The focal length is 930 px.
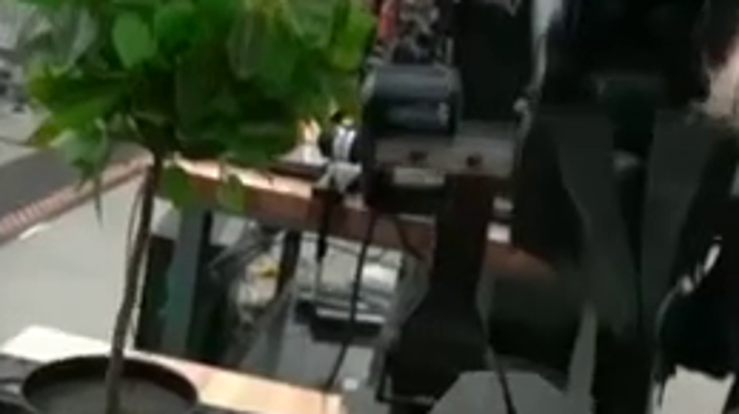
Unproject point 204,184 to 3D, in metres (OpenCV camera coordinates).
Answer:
(-0.324, -0.043, 1.860)

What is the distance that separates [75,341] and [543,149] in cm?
71.9

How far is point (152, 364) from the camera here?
712mm

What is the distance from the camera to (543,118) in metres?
0.32

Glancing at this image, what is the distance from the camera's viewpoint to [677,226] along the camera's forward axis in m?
0.30

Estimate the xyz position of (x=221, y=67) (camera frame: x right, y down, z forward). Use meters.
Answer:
(-0.083, -0.078, 0.533)

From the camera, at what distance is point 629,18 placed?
1.019 feet

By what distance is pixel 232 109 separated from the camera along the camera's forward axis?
0.54m

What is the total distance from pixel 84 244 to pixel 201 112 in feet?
11.60

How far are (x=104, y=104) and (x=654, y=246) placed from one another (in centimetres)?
33.7

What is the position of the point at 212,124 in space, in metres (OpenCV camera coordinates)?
(-0.091, -0.048, 0.554)

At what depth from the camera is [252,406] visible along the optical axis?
863mm

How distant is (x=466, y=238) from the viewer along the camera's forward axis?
71.0cm

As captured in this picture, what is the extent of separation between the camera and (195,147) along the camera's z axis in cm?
56.3

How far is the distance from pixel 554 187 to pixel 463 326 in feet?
1.38

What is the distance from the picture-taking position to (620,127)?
309mm

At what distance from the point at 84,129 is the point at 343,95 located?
161 mm

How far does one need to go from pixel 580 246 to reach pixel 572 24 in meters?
0.08
